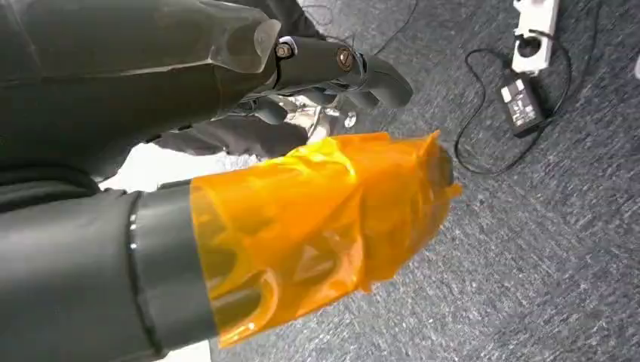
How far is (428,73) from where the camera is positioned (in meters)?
0.648

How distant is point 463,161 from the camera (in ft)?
1.858

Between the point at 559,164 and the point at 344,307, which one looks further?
the point at 344,307

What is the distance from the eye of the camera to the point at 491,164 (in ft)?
1.726

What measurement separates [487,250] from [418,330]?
0.651 ft

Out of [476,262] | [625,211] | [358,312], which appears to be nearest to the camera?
[625,211]

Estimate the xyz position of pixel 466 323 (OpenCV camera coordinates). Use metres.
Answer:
(0.226, 0.228, 0.517)

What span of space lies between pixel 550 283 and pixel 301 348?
1.945ft

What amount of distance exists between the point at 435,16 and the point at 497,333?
587 mm

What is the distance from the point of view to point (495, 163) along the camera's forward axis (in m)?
0.522

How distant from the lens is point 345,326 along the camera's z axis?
2.358 ft

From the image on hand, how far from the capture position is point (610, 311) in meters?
0.385

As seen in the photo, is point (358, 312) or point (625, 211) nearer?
point (625, 211)

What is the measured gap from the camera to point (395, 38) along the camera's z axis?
728 millimetres

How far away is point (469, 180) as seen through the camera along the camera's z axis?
1.814ft

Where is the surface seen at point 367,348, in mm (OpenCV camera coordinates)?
(87, 342, 665)

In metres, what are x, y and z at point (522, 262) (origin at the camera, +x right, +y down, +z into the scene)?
(0.287, 0.116, 0.467)

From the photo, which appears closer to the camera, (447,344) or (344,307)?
(447,344)

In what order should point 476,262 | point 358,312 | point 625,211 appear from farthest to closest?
point 358,312, point 476,262, point 625,211

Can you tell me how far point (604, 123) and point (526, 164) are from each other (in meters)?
0.104

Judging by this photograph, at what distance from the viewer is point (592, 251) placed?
16.02 inches

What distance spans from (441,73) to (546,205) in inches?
12.18

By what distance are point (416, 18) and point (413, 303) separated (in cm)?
58.5
